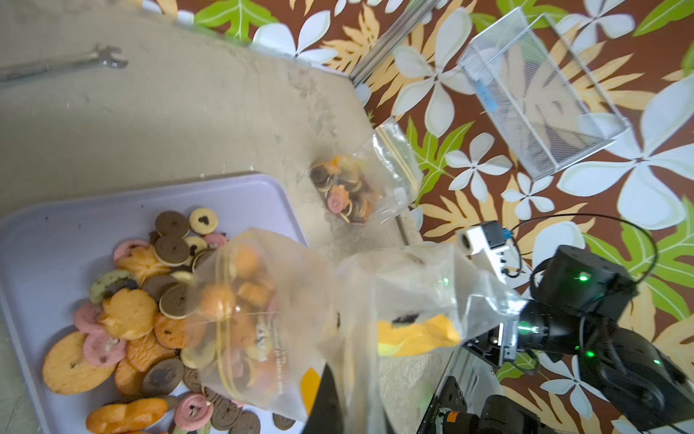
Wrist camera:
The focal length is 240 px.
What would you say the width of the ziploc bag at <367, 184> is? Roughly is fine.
17 centimeters
